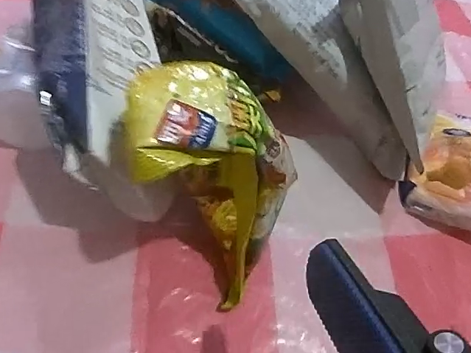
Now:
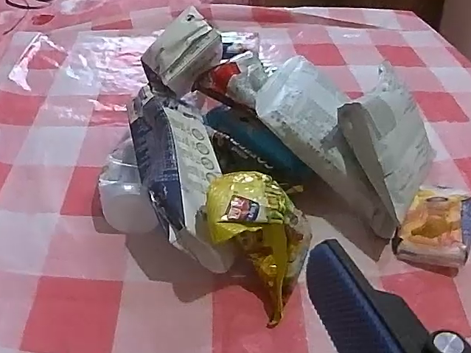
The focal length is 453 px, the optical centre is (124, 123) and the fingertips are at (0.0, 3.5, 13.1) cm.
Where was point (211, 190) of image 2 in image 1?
[136, 89]
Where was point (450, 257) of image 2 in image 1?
out of view
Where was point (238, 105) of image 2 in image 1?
out of view
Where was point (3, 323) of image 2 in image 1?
out of view
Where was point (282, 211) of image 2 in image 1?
[254, 134]
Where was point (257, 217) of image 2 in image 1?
[212, 142]
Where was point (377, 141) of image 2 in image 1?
[399, 38]
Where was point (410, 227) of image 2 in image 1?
[426, 169]
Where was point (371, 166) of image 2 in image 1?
[387, 75]
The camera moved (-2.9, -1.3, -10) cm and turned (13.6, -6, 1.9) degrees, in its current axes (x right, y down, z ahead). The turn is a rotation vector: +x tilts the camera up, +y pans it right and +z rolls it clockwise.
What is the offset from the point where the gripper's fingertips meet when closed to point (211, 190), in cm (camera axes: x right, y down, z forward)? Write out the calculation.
Match in image 1: (136, 89)
Lens distortion: too large to triangulate
Estimated depth ≈ 24.1 cm
Right of the camera ≈ 4.7 cm
Down from the camera ≈ 3.7 cm
Offset = (right, down, depth) − fingertips = (4.7, 3.7, 24.1) − (0.0, 3.5, 13.1) = (4.7, 0.2, 11.0) cm
Would the fingertips close on that exact spot? no
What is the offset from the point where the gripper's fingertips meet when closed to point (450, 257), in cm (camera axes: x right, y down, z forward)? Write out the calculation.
Match in image 1: out of view, so can't triangulate
Estimated depth ≈ 22.7 cm
Right of the camera ≈ 21.1 cm
Down from the camera ≈ 8.7 cm
Offset = (right, down, depth) − fingertips = (21.1, 8.7, 22.7) − (0.0, 3.5, 13.1) = (21.1, 5.2, 9.6) cm
Would the fingertips close on that exact spot? no
